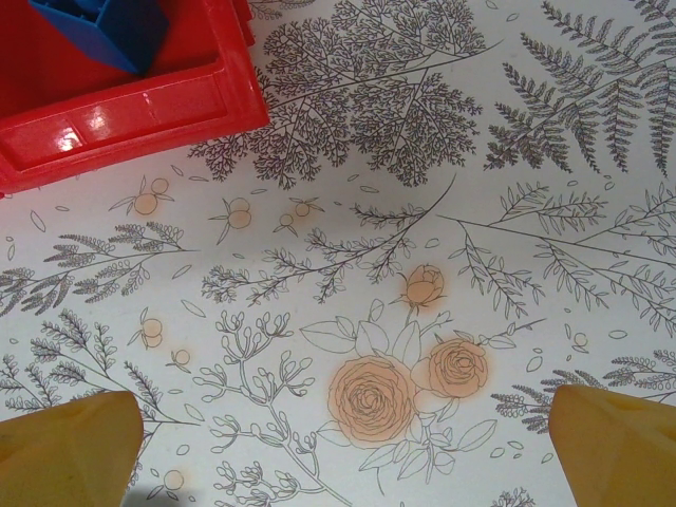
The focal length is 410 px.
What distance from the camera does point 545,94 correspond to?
198 millimetres

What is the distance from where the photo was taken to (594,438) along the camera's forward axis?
0.261ft

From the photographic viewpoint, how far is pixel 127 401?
0.292ft

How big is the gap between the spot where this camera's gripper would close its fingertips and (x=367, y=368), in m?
0.10

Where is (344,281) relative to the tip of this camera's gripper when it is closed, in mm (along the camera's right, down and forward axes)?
(1, -22, 99)

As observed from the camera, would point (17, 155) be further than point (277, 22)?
No

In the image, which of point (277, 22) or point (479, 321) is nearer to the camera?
point (479, 321)

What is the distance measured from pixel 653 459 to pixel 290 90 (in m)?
0.20

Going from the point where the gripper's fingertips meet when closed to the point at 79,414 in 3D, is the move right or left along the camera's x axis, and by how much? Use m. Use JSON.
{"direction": "left", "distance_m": 0.051}

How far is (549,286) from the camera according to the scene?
0.19m

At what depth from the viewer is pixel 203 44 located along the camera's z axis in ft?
0.68

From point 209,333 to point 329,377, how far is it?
6.0 cm

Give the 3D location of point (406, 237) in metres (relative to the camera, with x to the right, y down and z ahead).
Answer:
(0.030, -0.007, 0.193)

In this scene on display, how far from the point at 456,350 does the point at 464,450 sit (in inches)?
1.73

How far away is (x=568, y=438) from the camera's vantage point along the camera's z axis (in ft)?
0.29

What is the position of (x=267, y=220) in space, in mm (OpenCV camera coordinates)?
(-35, -16, 198)

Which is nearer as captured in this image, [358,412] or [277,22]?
[358,412]

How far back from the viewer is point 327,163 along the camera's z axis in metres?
0.20

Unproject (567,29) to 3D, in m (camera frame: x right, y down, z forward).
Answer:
(0.112, -0.111, 0.201)

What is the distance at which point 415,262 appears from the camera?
192mm

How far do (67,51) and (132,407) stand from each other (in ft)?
0.67

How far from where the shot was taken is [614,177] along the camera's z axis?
19.2 cm

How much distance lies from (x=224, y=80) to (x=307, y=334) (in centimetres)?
11.3

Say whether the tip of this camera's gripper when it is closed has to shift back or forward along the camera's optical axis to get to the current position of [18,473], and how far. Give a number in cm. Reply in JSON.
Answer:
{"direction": "back", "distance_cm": 3.2}

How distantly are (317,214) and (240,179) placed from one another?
1.66 inches
